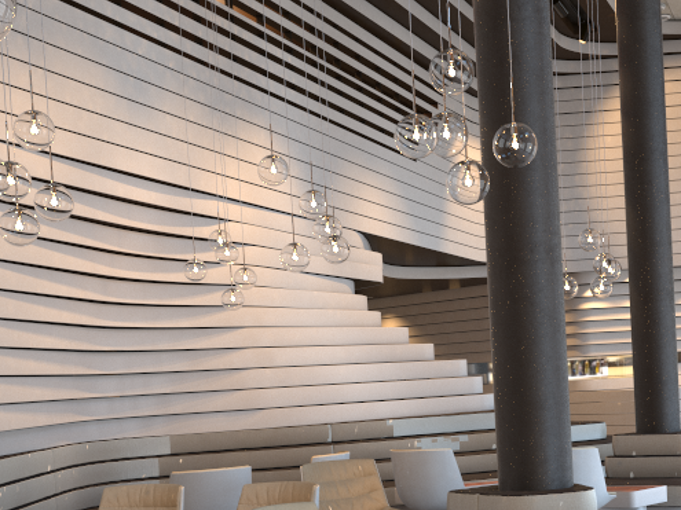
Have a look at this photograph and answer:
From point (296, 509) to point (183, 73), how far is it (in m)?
5.42

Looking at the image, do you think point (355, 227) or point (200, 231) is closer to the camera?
point (200, 231)

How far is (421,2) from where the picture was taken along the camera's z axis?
14.5 meters

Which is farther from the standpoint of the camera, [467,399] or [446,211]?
[446,211]

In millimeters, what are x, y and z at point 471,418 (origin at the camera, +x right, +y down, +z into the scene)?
(1238, 1549, 11423)

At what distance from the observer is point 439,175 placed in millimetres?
16024

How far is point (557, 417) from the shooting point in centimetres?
578

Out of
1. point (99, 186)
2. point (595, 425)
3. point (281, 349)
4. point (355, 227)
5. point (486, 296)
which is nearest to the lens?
point (99, 186)

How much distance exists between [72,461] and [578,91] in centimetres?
1094

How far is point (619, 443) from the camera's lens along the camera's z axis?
386 inches

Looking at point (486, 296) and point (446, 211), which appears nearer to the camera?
point (446, 211)

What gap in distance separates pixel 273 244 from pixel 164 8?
2.36 meters

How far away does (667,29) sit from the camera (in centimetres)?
1742

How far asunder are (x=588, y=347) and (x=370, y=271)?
645 cm

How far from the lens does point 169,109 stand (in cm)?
979

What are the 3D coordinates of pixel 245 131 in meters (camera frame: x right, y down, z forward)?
(-0.81, -1.06, 10.96)

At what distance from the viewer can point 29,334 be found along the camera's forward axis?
8364mm

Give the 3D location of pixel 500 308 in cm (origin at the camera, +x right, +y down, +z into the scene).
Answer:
(77, 26, 588)

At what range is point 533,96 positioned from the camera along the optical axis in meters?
5.92

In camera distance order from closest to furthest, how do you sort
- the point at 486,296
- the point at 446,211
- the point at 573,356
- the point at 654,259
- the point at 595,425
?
the point at 654,259 → the point at 595,425 → the point at 446,211 → the point at 573,356 → the point at 486,296

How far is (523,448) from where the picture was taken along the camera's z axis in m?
5.75

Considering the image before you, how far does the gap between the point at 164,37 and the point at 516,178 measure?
4697mm

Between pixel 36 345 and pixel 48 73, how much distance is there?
1794 millimetres
